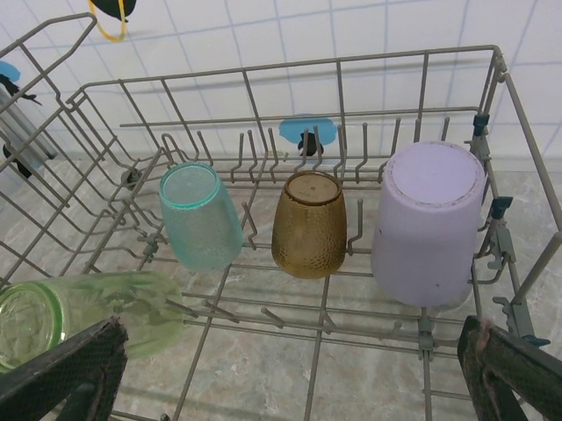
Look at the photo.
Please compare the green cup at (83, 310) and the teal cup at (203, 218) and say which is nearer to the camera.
green cup
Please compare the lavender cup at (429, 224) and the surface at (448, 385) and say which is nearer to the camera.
lavender cup at (429, 224)
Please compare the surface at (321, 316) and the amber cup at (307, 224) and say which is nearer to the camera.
amber cup at (307, 224)
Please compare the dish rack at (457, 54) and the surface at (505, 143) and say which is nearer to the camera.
dish rack at (457, 54)
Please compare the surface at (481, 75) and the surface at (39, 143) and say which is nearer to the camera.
surface at (481, 75)
